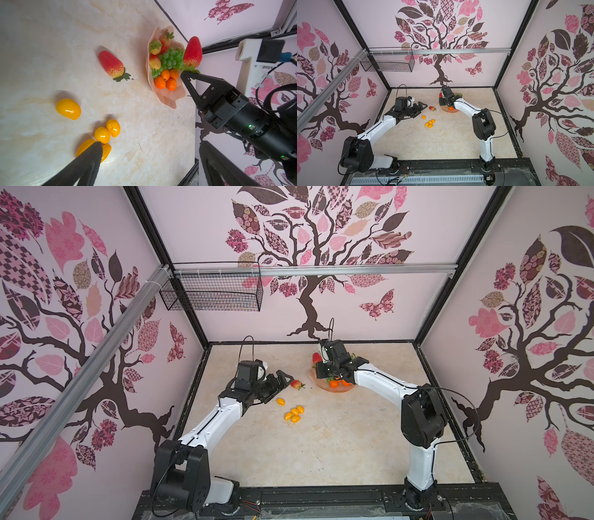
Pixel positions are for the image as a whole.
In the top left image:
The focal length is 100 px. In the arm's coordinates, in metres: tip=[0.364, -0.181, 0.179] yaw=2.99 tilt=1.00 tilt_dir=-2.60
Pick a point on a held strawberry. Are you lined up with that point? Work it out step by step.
Held strawberry: pixel (192, 51)
Going straight down, the gripper lands at: (84, 123)
Error right in the image ≈ 0.122 m
Error up in the image ≈ 0.126 m
Image right, in the arm's axes = (cos(yaw), sin(yaw)) = (cos(2.99), sin(2.99)) = (-0.989, 0.151)
Image up, in the arm's axes = (-sin(yaw), cos(yaw)) = (-0.151, -0.989)
Move = error right × image right + error up × image up = 0.122 × (-0.989, 0.151) + 0.126 × (-0.151, -0.989) = (-0.140, -0.106) m
Target = tip + move = (0.364, -0.181) + (-0.140, -0.106) = (0.224, -0.287) m
Length of the move = √((-0.140)² + (-0.106)²) = 0.176 m
Lined up (within 0.02 m)? 0.176 ≥ 0.02, so no
